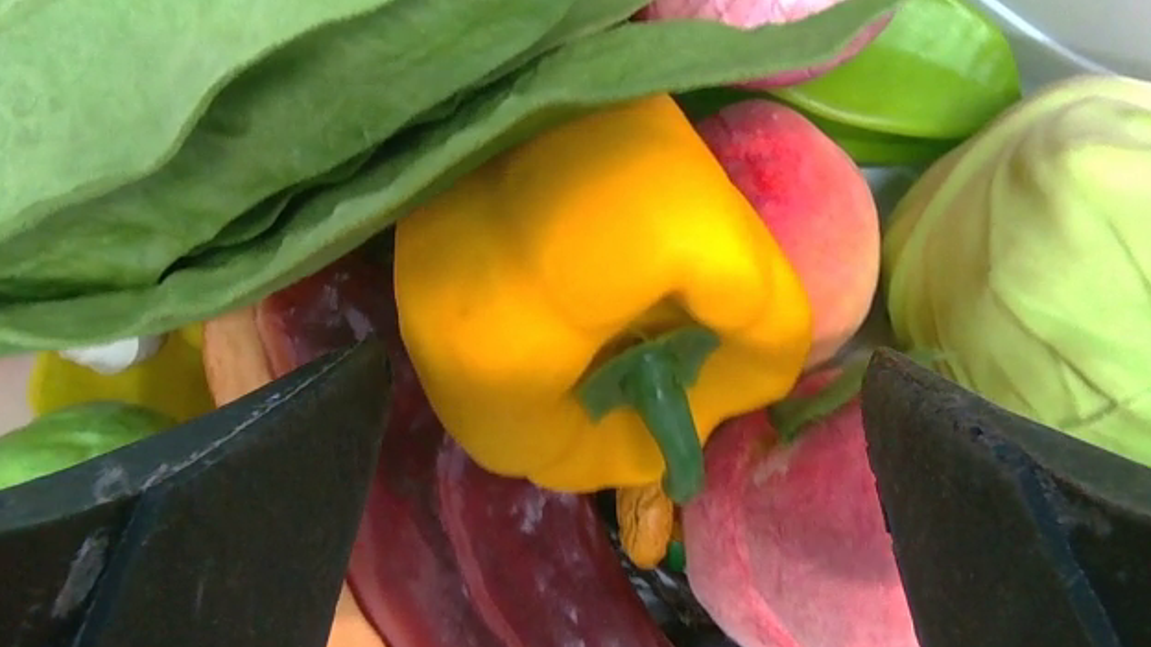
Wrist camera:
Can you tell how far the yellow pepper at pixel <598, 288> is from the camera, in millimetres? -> 125 mm.
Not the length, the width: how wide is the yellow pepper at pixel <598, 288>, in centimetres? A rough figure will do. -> 6 cm.
